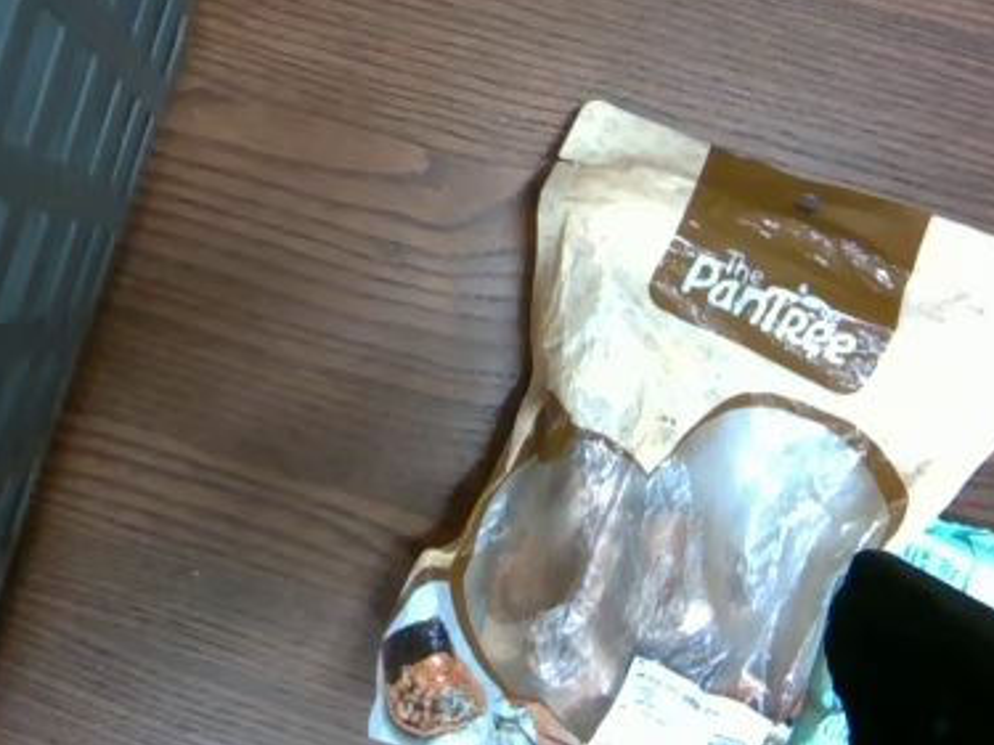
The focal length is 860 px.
Can you tell how far the label at column 788, row 261 is from the camera?
=> 10.3 inches
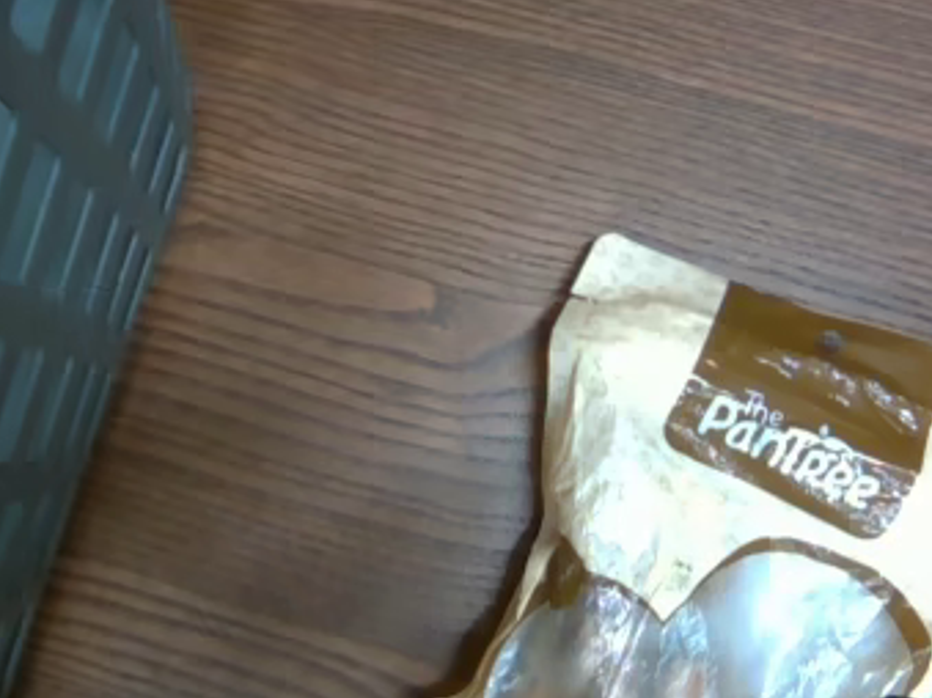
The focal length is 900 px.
Can you tell how far the label at column 809, row 399 is from the camera?
=> 10.3 inches
